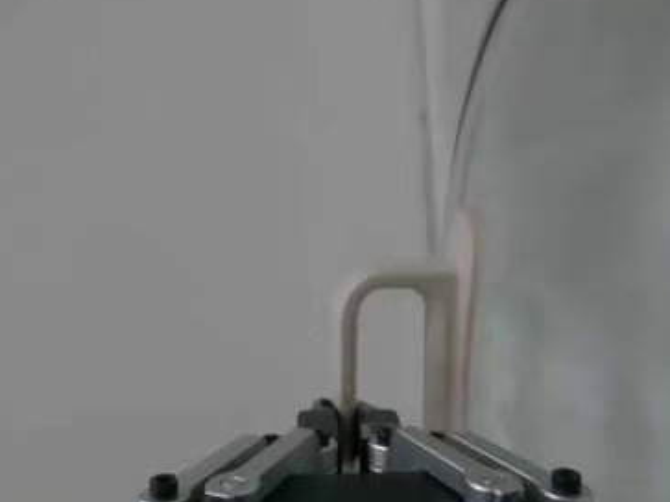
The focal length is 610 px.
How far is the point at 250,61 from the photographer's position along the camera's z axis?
0.534 m

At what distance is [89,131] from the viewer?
1.708 feet

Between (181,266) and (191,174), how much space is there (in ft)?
0.266

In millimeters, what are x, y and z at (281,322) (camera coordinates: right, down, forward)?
(-48, 64, 539)

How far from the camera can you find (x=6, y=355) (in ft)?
1.690

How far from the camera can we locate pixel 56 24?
516 mm

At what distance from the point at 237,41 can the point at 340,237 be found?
193 millimetres

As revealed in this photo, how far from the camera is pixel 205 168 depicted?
53.1 centimetres

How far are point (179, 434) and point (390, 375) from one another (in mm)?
196

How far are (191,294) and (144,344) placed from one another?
0.197ft

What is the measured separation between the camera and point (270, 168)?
53.6cm

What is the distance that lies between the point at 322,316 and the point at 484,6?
0.283 metres

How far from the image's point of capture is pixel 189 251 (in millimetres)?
530

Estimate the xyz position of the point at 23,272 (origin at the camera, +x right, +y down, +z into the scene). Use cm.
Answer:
(-27.2, 1.9, 51.6)

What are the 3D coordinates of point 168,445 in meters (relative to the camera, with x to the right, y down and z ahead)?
(-0.149, 0.174, 0.530)

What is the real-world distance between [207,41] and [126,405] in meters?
0.327

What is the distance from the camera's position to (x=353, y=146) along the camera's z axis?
543mm

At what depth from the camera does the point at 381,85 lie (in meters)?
0.544
